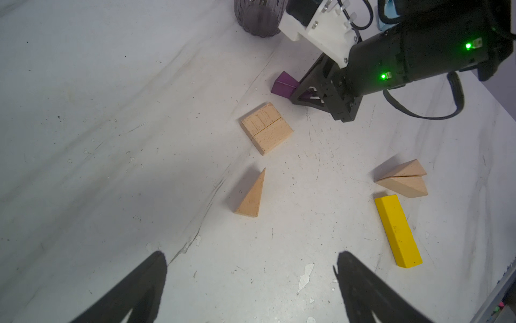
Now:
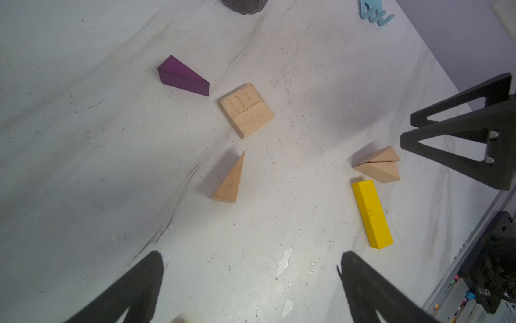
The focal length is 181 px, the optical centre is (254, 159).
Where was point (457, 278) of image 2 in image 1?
[502, 306]
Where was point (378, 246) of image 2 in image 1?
[405, 265]
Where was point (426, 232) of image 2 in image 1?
[461, 252]
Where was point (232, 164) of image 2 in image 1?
[253, 179]
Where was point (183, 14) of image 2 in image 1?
[208, 43]
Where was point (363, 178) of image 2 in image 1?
[386, 193]
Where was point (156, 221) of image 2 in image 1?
[185, 233]
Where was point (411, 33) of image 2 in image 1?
hidden
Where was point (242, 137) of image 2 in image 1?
[262, 154]
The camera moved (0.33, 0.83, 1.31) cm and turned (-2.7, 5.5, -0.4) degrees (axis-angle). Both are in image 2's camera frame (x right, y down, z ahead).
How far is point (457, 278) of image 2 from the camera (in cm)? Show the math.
Same point in image 1: (502, 306)
Lens distortion: small, but non-square pixels can throw off triangulation
Estimated depth ~ 29.7 cm
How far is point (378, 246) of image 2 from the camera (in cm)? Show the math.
Same point in image 1: (405, 265)
Lens distortion: small, but non-square pixels can throw off triangulation
Estimated depth ~ 25.3 cm
